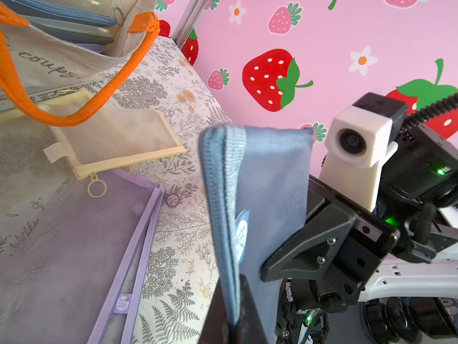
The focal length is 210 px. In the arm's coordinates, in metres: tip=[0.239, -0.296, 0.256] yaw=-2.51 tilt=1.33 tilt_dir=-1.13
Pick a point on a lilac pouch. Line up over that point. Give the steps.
Lilac pouch: at (54, 286)
Going straight down, the gripper lands: below the image
Gap right in the image: about -0.066 m
Gap up in the image: about 0.046 m
Image right, in the arm's axes = (cos(yaw), sin(yaw)) = (cos(-2.51), sin(-2.51)) = (-0.807, -0.590)
Image up, in the arm's axes = (-sin(yaw), cos(yaw)) = (0.590, -0.807)
Move = gap right * image right + gap up * image up = -0.066 * (-0.807, -0.590) + 0.046 * (0.590, -0.807) = (0.080, 0.002) m
New position = tip + move = (0.239, -0.296) + (0.080, 0.002) = (0.319, -0.294) m
Length of the move = sqrt(0.080^2 + 0.002^2) = 0.080 m
Lined up already (within 0.02 m)? 0.080 >= 0.02, so no
